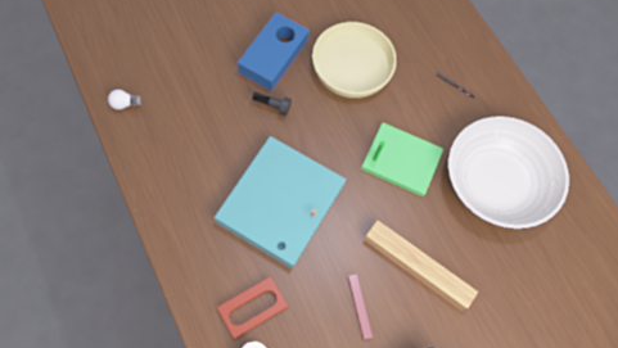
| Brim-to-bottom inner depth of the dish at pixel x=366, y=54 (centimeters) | 1.7 |
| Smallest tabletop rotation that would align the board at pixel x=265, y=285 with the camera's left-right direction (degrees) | 32 |
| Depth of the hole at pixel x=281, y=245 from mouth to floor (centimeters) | 1.0 |
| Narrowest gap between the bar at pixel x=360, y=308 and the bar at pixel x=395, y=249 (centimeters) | 4.0 |
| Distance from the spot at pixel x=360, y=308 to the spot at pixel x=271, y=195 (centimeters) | 16.1 |
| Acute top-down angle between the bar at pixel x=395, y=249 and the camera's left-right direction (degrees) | 36 |
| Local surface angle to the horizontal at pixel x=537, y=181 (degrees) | 35 |
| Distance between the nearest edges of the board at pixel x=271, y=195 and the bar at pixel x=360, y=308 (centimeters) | 5.8 |
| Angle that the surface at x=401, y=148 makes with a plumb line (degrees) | 90 |
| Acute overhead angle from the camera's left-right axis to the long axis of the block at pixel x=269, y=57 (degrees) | 59 |
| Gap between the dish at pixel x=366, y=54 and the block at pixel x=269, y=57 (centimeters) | 1.6 |
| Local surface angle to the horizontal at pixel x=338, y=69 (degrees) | 0 |
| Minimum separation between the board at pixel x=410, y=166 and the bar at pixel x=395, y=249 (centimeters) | 5.8 |
